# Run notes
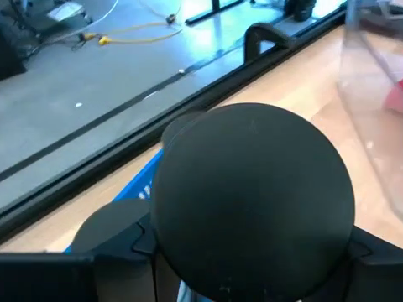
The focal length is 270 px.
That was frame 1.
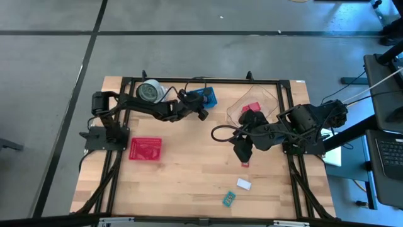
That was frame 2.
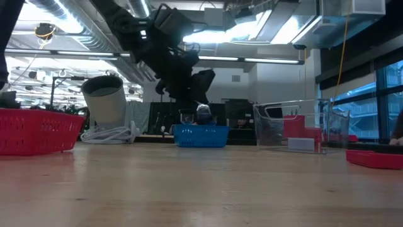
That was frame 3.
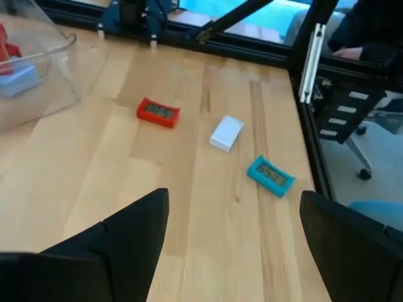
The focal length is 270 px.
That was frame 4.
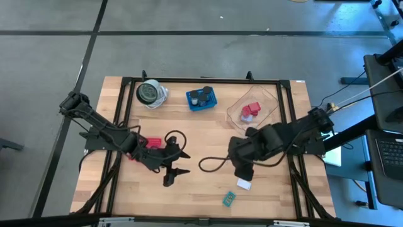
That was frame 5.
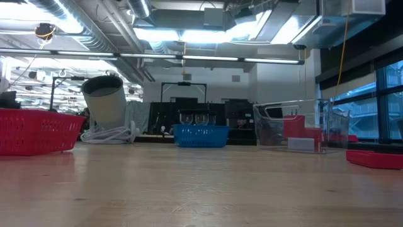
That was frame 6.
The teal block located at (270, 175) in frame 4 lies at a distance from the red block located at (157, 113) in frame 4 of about 0.202 meters.
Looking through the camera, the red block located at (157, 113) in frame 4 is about 0.438 meters away.
